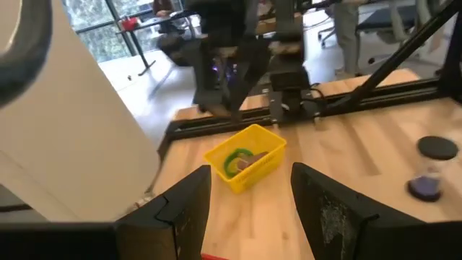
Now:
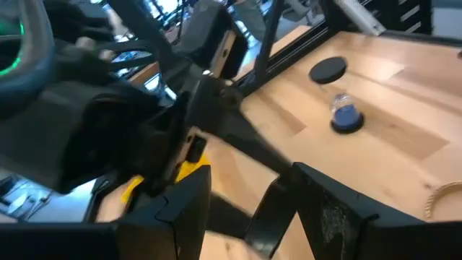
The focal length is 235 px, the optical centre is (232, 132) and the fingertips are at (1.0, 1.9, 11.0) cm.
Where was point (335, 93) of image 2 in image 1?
[428, 166]
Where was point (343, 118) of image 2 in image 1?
[422, 186]
